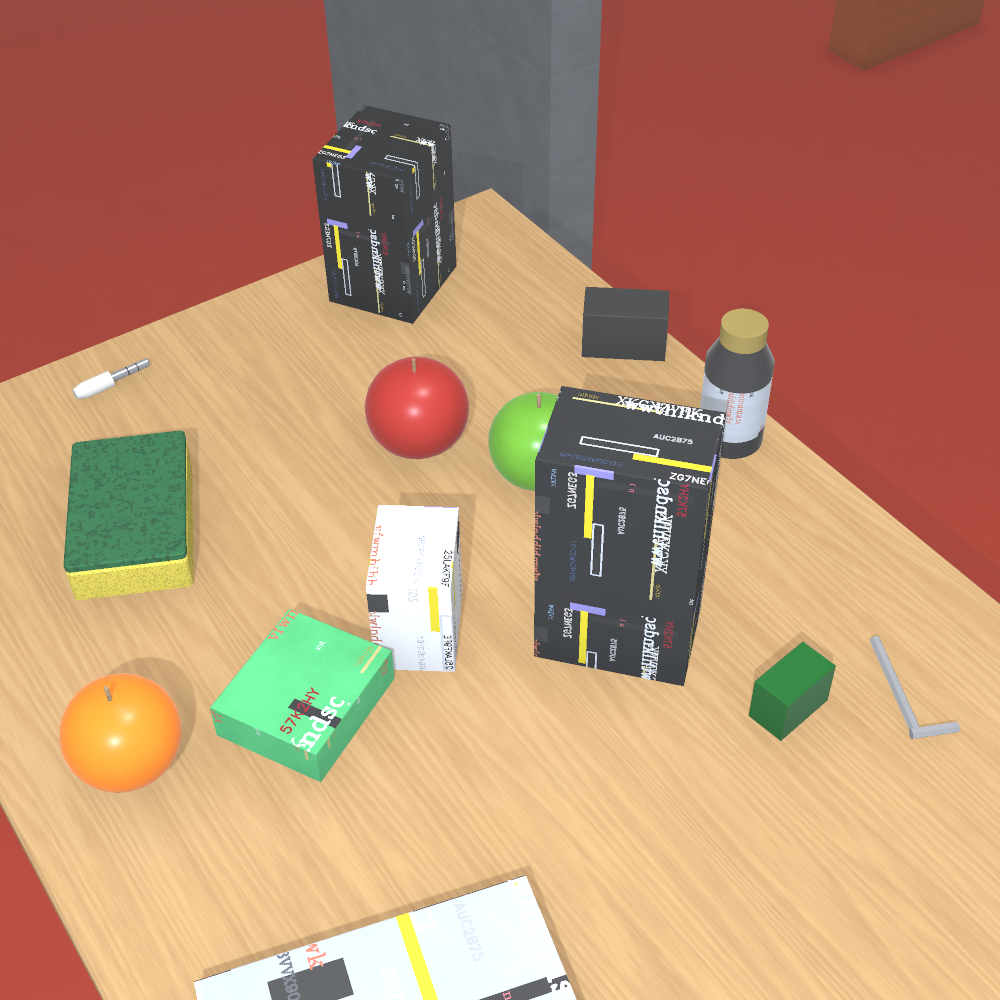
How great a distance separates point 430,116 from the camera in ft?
7.656

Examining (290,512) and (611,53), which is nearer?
(290,512)

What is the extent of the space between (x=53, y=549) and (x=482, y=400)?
30.7 centimetres

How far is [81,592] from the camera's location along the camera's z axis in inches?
35.59

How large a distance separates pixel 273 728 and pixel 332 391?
1.026 ft

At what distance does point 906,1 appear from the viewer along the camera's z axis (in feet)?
10.081

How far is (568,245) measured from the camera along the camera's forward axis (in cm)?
221.5

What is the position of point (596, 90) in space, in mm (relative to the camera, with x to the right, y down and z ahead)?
(135, -573, 2056)

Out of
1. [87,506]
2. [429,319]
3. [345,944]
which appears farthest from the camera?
[429,319]

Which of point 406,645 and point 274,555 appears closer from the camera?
point 406,645

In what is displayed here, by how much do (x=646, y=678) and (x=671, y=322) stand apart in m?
1.746

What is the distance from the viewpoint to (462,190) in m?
2.348

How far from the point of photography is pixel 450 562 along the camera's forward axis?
828mm

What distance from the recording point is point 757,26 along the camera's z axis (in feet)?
10.745

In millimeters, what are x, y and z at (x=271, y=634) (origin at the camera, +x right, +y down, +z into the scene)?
(-133, 78, 854)

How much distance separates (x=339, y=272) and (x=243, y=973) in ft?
1.799

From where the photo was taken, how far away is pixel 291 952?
72.4 centimetres

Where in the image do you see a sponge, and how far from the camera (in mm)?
(129, 516), 916 mm
